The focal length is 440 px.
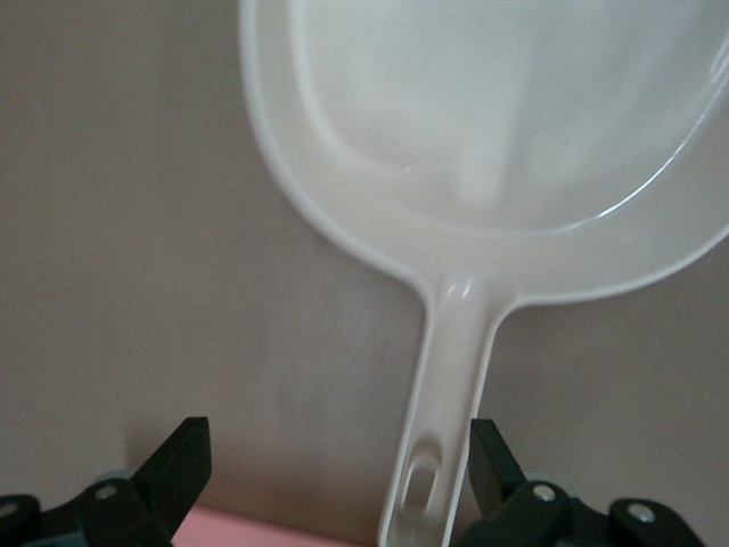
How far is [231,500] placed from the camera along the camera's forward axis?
1.057 ft

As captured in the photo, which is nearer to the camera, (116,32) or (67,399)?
(116,32)

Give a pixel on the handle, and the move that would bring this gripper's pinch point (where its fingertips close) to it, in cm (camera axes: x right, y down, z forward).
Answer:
(450, 386), offset (5.6, -0.3, 7.8)

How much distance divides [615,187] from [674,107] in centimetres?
4.2

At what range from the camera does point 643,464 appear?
273mm

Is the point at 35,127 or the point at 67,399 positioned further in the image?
the point at 67,399

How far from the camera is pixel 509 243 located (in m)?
0.236

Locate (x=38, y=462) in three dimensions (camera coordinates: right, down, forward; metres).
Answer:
(-0.250, 0.139, 0.331)

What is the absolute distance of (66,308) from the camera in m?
0.283

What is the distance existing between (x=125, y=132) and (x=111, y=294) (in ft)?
0.332

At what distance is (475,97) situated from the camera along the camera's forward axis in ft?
0.700

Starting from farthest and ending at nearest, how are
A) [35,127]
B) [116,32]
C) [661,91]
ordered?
[35,127], [116,32], [661,91]

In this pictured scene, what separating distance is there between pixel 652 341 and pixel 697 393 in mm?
45

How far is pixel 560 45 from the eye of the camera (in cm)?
20.1

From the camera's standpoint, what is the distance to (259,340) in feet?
0.902

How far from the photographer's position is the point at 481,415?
275 millimetres

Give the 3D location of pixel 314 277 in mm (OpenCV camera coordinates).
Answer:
(-31, -1, 257)

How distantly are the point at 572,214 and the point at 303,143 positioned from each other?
14.4cm
